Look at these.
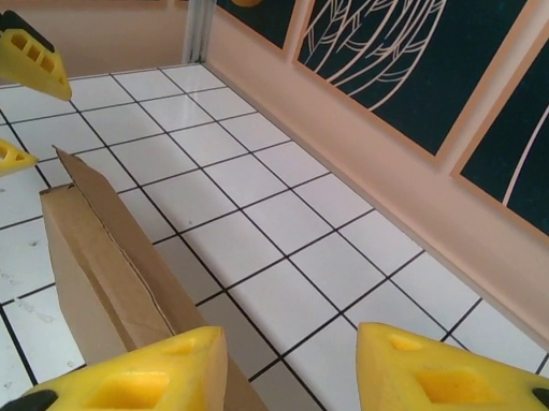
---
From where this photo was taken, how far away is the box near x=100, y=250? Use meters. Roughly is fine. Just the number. 0.30
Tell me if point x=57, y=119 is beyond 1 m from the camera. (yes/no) no
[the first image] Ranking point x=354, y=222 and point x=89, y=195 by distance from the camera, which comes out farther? point x=354, y=222
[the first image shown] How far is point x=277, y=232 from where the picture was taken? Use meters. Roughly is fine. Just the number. 0.59
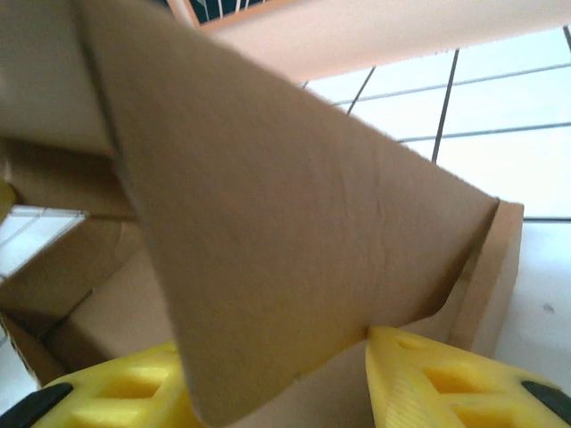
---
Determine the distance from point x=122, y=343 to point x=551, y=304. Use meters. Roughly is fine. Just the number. 0.24
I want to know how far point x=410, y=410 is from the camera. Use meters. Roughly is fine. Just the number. 0.06
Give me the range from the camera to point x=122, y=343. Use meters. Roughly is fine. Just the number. 0.23
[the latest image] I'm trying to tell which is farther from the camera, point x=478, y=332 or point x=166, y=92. point x=478, y=332
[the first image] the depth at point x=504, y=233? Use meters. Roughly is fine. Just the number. 0.58
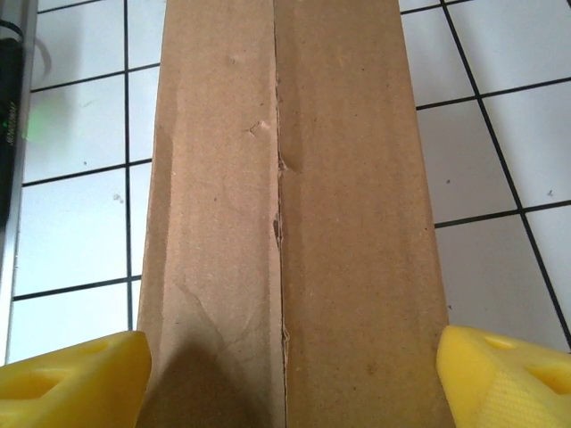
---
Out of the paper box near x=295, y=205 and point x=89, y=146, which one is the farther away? point x=89, y=146
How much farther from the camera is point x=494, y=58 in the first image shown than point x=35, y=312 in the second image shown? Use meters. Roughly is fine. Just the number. 0.26
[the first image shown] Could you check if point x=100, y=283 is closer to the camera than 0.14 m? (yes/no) no
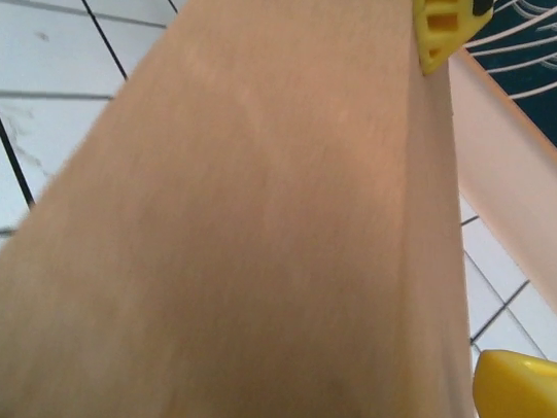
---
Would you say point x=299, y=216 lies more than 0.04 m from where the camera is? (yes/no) yes
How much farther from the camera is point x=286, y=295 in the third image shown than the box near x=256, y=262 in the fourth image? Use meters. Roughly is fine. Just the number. 0.05
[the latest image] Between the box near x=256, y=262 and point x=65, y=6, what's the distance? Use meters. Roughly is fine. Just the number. 0.38
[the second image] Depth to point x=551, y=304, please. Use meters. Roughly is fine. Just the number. 0.16
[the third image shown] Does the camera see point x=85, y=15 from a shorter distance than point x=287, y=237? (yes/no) no
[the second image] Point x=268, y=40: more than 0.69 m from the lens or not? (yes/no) no
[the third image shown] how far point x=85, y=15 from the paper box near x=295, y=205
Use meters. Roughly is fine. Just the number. 0.39
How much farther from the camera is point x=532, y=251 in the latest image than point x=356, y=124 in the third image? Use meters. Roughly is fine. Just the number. 0.42
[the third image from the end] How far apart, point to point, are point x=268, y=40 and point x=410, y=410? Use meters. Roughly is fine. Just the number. 0.58
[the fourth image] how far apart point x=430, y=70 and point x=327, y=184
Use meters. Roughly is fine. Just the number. 0.11
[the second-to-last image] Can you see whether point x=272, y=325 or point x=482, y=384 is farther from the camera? point x=272, y=325
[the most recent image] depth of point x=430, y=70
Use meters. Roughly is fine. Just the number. 0.16
